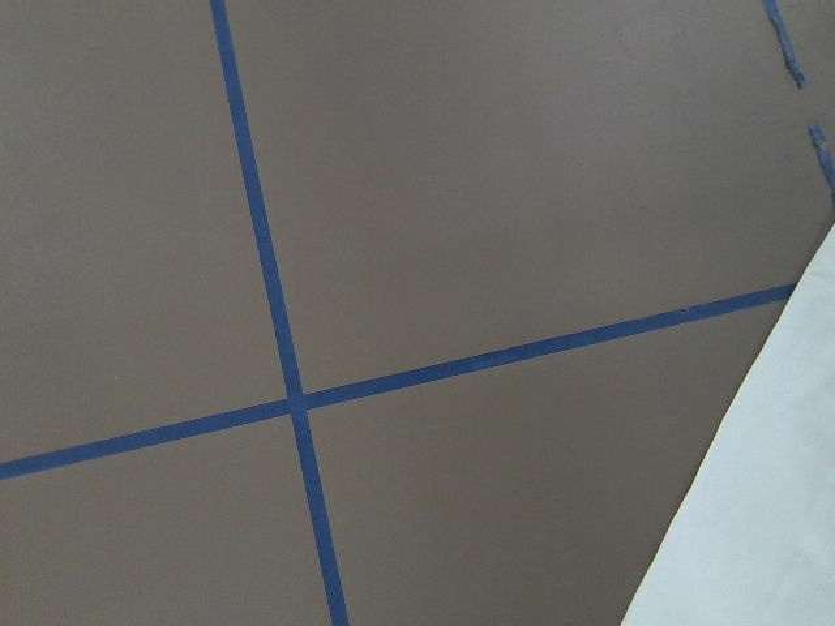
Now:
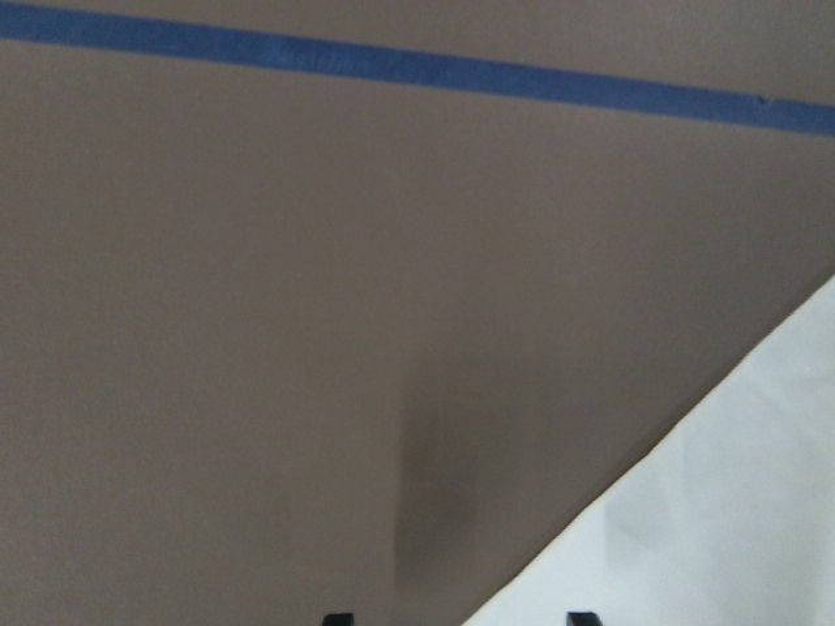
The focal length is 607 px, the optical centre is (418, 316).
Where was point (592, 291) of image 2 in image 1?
[642, 419]
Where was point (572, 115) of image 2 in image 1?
[606, 345]
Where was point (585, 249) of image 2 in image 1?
[632, 401]
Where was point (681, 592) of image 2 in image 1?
[734, 545]
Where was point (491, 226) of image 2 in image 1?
[588, 405]
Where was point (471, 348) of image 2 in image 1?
[599, 462]
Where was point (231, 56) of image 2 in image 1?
[459, 371]
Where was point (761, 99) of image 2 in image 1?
[685, 308]
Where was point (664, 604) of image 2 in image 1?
[728, 553]
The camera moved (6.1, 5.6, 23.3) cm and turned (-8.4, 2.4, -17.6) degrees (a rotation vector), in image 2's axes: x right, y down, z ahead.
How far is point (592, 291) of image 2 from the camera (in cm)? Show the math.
Match in image 1: (642, 419)
Lens distortion: small
With the camera's turn undone = (642, 419) rotated by (8.4, -2.4, 17.6) degrees = (583, 386)
Parallax in y = 386 - 291 = 95 px
Pixels from centre = 386 - 316 = 70 px
Depth = (focal length · move down - pixels from centre · move ahead) / parallax = (607 · 5.6 - 70 · 23.3) / 95 = (3399.2 - 1631) / 95 = 1768.2 / 95 = 18.6 cm
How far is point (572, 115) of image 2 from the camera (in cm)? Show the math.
Match in image 1: (606, 345)
Lens distortion: small
With the camera's turn undone = (606, 345) rotated by (8.4, -2.4, 17.6) degrees = (575, 308)
Parallax in y = 308 - 115 = 193 px
Pixels from centre = 308 - 316 = -8 px
Depth = (focal length · move down - pixels from centre · move ahead) / parallax = (607 · 5.6 - (-8) · 23.3) / 193 = (3399.2 - (-186.4)) / 193 = 3585.6 / 193 = 18.6 cm
